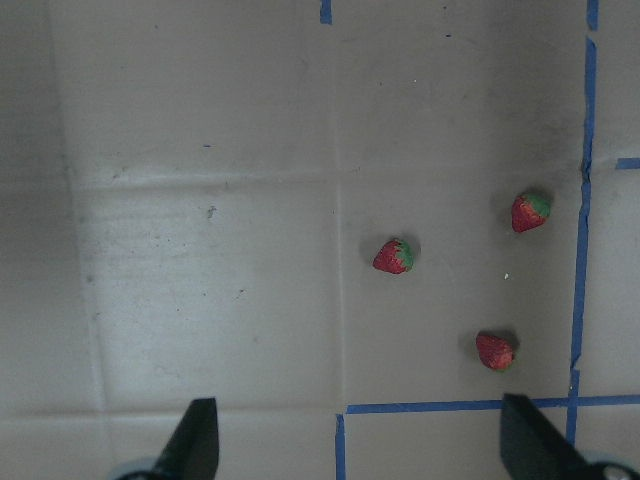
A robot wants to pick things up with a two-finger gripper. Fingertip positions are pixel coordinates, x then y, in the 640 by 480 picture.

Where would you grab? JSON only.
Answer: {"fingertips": [[489, 201], [555, 223]]}

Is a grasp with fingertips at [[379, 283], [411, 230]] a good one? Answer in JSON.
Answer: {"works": true}

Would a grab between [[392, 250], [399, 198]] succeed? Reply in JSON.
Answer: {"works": false, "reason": "finger_hits_object"}

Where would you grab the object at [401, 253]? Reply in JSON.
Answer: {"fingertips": [[389, 279], [394, 228]]}

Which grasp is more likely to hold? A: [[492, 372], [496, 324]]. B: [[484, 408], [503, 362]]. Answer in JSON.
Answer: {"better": "A", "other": "finger_hits_object"}

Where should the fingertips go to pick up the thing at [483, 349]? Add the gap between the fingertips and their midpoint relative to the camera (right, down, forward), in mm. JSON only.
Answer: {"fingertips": [[470, 364], [511, 331]], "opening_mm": 51, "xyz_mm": [166, 104, 454]}

